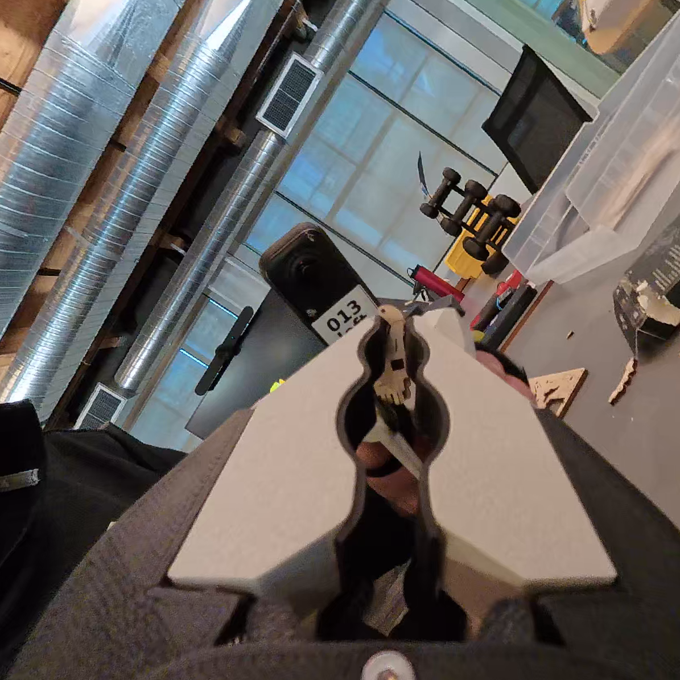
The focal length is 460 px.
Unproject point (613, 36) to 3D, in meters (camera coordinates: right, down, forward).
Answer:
(0.210, -0.230, 0.339)

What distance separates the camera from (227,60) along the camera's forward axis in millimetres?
3422

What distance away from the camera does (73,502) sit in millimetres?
361

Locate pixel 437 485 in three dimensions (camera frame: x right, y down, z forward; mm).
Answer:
(17, 25, 75)

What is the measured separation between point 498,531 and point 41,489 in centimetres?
38.2

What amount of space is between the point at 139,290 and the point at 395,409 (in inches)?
199.54

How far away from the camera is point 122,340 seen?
16.112 feet

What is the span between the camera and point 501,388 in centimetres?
9.7

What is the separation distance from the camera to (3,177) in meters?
2.656

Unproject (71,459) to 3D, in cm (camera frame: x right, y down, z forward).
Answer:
(-22.1, 10.3, 41.1)

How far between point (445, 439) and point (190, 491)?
0.046m

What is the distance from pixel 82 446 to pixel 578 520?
0.453m

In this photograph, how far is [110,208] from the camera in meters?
3.434

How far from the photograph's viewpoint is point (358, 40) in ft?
15.591

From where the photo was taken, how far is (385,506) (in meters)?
0.359

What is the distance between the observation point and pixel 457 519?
6.9cm
